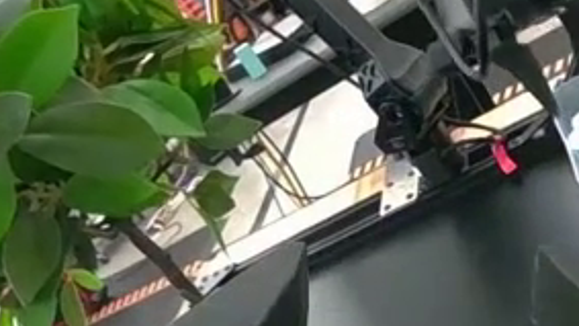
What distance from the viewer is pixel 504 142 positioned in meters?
0.73

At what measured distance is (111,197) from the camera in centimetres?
25.4

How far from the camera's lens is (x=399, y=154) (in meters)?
0.75

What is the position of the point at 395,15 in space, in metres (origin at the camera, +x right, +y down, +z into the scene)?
(0.170, -0.233, 1.034)

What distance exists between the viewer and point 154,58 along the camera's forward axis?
318 millimetres

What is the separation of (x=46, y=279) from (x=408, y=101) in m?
0.50

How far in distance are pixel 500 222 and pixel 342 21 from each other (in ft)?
0.88

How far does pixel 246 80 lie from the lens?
48.65 inches

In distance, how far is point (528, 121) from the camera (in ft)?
2.37

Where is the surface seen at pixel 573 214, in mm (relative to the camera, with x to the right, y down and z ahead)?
(263, 47, 588)

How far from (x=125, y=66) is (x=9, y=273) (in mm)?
105

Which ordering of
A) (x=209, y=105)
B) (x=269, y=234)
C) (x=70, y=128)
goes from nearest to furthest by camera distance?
(x=70, y=128) < (x=209, y=105) < (x=269, y=234)

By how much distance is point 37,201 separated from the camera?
9.82 inches

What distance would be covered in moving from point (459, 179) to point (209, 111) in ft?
1.56

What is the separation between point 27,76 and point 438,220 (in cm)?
56.0

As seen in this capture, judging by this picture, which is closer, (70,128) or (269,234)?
(70,128)

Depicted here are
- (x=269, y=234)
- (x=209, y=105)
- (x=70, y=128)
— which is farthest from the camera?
(x=269, y=234)

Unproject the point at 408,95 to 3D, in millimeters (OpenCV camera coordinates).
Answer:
(128, -72, 702)

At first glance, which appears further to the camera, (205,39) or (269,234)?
(269,234)

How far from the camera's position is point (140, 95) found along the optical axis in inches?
11.13

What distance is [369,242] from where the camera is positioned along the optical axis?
0.78 metres

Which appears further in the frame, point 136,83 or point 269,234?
point 269,234

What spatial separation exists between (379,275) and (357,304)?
4.2 cm
